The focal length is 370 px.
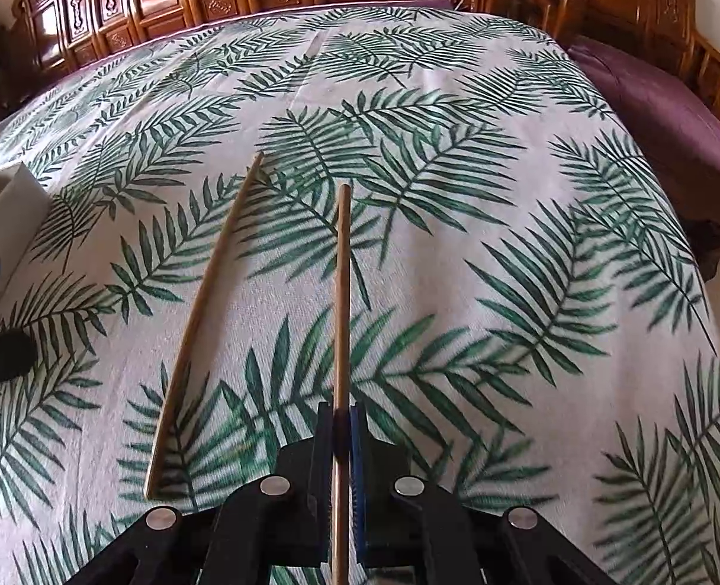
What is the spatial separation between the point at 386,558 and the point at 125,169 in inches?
12.18

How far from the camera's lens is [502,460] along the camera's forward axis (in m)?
0.12

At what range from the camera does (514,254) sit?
17.0 cm

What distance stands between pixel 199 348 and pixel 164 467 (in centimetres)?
5.6

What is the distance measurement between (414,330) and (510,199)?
102 mm

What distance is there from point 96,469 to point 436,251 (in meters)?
0.19

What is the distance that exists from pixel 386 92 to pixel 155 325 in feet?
0.79

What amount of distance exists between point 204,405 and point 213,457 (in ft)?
0.07

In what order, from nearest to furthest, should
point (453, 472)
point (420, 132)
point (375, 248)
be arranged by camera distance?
point (453, 472)
point (375, 248)
point (420, 132)

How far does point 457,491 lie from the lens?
0.12 metres

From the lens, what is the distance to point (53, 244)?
8.02 inches

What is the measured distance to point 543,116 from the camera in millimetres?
245

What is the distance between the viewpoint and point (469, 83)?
0.27 meters

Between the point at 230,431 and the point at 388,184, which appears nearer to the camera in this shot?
the point at 230,431

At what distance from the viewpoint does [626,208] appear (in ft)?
0.62

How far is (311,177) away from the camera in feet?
0.68

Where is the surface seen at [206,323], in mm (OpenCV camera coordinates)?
(-71, 14, 158)

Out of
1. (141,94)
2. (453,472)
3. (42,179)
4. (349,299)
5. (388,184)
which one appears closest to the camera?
(453,472)

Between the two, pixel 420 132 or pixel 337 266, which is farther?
pixel 420 132

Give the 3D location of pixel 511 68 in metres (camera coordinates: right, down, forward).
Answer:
(0.157, -0.232, 0.300)

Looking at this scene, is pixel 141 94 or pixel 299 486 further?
pixel 141 94

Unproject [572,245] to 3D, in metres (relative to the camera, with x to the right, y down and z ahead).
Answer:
(0.115, -0.028, 0.173)

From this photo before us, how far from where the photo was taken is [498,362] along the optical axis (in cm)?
14.1
